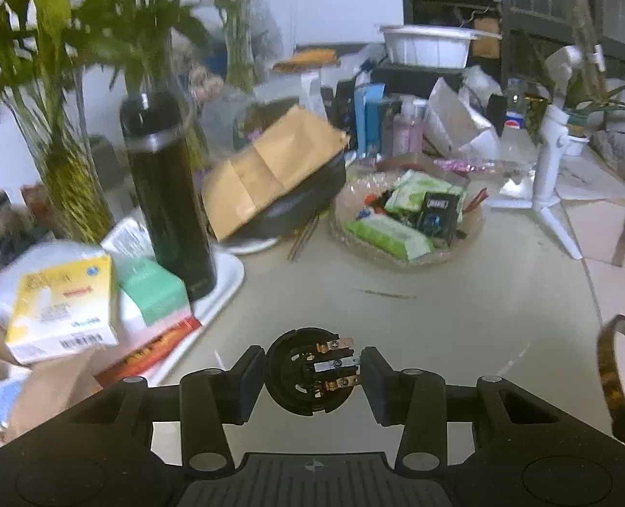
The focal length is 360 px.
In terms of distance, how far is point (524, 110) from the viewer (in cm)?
100.0

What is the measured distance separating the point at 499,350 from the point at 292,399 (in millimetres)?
268

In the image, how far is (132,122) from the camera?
29.1 cm

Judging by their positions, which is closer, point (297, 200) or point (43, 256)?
point (43, 256)

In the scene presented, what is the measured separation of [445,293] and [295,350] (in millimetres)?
292

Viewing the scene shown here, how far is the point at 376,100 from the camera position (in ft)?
2.180

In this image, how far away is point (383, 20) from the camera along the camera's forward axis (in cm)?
111.9

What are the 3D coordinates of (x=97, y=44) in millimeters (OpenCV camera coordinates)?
(-230, -229, 287)

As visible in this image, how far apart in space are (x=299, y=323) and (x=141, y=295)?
0.549 ft

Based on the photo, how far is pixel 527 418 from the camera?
0.232 ft

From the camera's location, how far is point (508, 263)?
1.410ft

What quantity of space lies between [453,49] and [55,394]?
0.927 metres

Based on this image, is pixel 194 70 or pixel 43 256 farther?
pixel 194 70

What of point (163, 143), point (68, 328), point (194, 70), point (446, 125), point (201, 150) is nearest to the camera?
point (68, 328)

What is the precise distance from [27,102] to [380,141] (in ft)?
2.027

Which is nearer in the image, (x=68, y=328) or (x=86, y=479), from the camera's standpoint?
(x=86, y=479)

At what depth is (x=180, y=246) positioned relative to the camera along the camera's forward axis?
0.373 metres

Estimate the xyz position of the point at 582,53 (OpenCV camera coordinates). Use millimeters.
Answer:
(360, -276, 323)

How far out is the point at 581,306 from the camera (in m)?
0.354

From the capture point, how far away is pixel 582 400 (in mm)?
253

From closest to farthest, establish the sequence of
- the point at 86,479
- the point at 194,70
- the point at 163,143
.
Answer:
the point at 86,479 → the point at 163,143 → the point at 194,70

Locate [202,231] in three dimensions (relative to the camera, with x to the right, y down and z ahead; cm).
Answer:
(-12.4, -2.6, 39.2)

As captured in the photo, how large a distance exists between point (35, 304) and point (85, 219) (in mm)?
149
